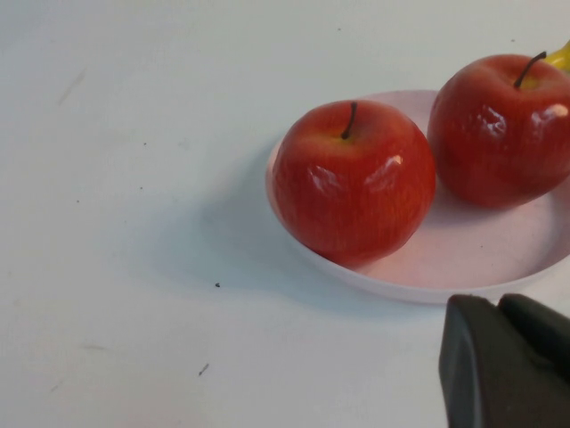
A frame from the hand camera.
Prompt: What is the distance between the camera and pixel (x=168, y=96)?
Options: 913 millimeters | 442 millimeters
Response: 442 millimeters

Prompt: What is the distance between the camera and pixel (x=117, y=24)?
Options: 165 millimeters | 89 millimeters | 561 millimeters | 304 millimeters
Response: 561 millimeters

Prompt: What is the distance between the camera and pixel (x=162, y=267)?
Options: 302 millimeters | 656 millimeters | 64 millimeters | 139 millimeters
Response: 302 millimeters

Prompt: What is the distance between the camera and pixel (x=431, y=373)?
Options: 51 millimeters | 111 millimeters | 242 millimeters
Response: 242 millimeters

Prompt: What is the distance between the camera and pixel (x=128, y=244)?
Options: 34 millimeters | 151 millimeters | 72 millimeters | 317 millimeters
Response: 317 millimeters

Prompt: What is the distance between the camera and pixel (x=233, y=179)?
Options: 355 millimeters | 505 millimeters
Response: 355 millimeters

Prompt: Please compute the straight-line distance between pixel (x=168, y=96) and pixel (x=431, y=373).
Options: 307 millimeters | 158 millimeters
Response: 307 millimeters

